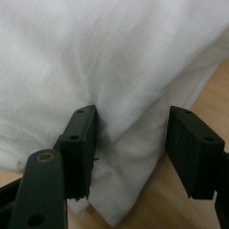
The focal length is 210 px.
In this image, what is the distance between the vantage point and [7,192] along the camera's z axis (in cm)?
6.4

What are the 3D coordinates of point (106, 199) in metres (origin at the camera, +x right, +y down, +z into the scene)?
(-0.004, 0.037, 0.092)

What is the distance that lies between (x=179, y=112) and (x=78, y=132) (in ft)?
0.138

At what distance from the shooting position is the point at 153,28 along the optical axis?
0.349 ft

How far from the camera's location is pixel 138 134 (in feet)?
0.319

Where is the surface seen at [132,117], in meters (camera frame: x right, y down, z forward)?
(0.008, 0.002, 0.097)

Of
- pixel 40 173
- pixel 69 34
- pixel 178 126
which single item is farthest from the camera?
pixel 69 34

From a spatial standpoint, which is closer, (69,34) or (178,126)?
(178,126)

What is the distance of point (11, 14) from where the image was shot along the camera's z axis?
0.135m

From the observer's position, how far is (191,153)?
0.073 meters

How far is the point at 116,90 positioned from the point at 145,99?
16 millimetres

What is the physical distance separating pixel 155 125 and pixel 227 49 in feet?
0.217

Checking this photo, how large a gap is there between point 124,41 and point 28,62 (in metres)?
0.062

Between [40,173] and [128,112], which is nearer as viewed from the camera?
[40,173]

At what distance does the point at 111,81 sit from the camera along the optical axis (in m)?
0.104

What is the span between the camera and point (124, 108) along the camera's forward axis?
99mm

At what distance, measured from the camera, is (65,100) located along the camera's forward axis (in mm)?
115
